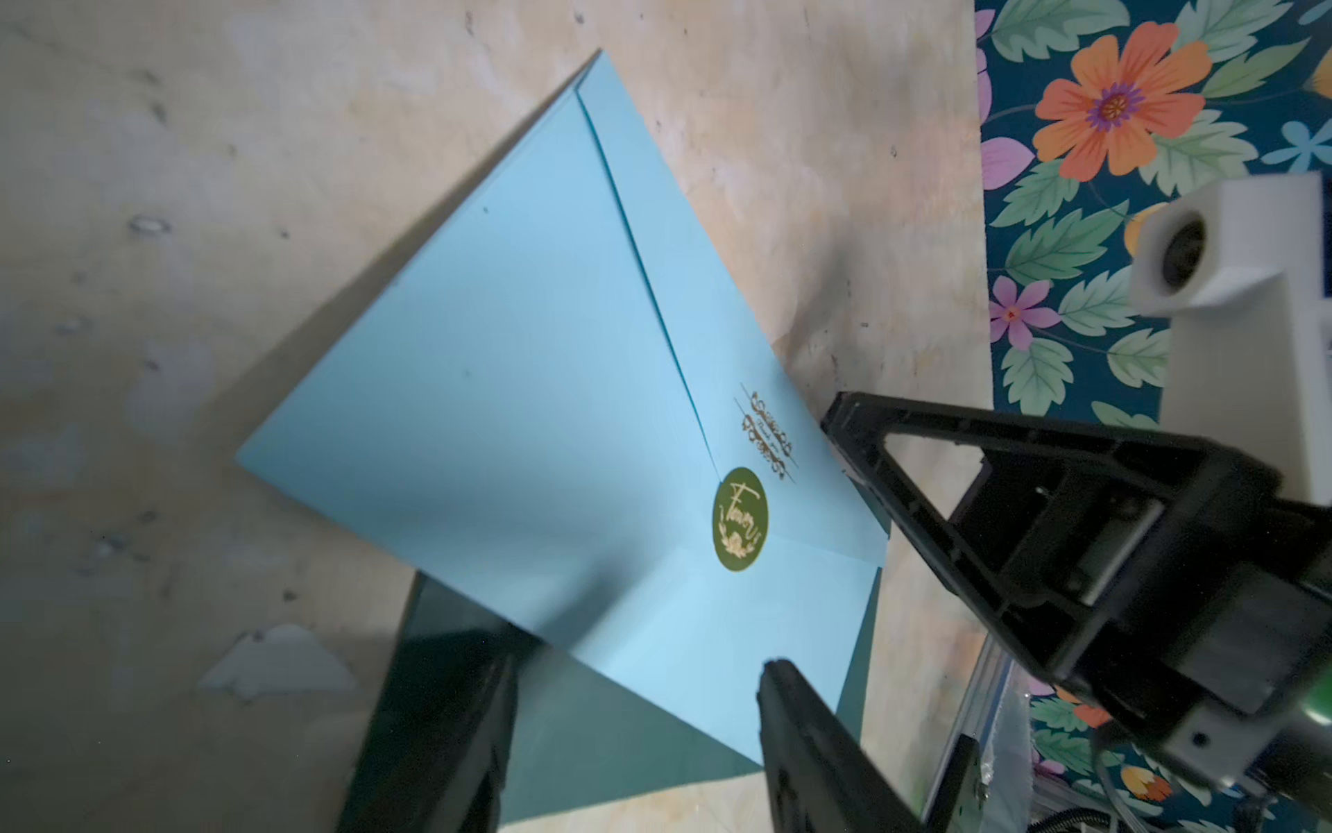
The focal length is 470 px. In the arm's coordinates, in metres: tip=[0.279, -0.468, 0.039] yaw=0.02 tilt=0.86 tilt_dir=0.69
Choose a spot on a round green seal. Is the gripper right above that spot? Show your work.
Round green seal: at (739, 521)
Where the gripper would land: (591, 649)
Offset right in the picture: about 0.056 m
Offset up in the picture: about 0.021 m
Picture right, in the arm's axes = (cos(yaw), sin(yaw)) = (cos(0.02), sin(0.02)) = (1.000, 0.020)
Picture up, in the arm's axes = (-sin(yaw), cos(yaw)) = (-0.020, 1.000)
Move = offset right * picture right + offset up * picture up = 0.056 * (1.000, 0.020) + 0.021 * (-0.020, 1.000) = (0.056, 0.022) m
New position = tip + move = (0.279, -0.468) + (0.056, 0.022) = (0.335, -0.446) m
Length of the move = sqrt(0.056^2 + 0.022^2) = 0.060 m
Lined up (within 0.02 m)? 0.060 >= 0.02, so no
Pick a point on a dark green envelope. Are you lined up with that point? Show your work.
Dark green envelope: at (599, 727)
Where the gripper would land: (591, 649)
Offset right in the picture: about 0.004 m
Offset up in the picture: about -0.019 m
Picture right, in the arm's axes = (cos(yaw), sin(yaw)) = (cos(0.02), sin(0.02)) = (1.000, 0.020)
Picture up, in the arm's axes = (-sin(yaw), cos(yaw)) = (-0.020, 1.000)
Move = offset right * picture right + offset up * picture up = 0.004 * (1.000, 0.020) + (-0.019) * (-0.020, 1.000) = (0.004, -0.019) m
New position = tip + move = (0.279, -0.468) + (0.004, -0.019) = (0.283, -0.487) m
Length of the move = sqrt(0.004^2 + (-0.019)^2) = 0.019 m
Lined up (within 0.02 m)? 0.019 < 0.02, so yes
